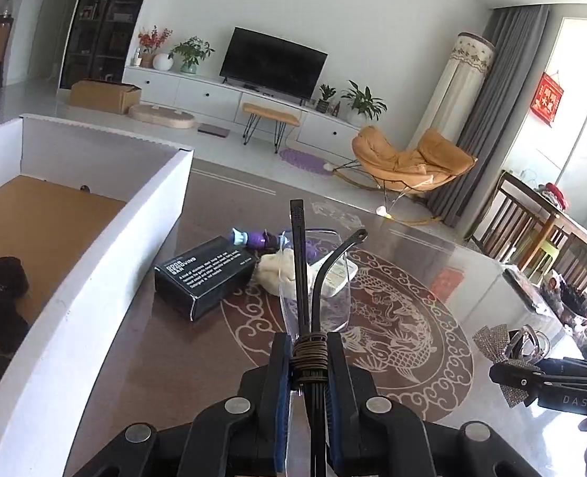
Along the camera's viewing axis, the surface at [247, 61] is 2.6 m out.
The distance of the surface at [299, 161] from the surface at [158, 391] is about 2.5 m.
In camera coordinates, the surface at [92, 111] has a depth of 2.3 m.
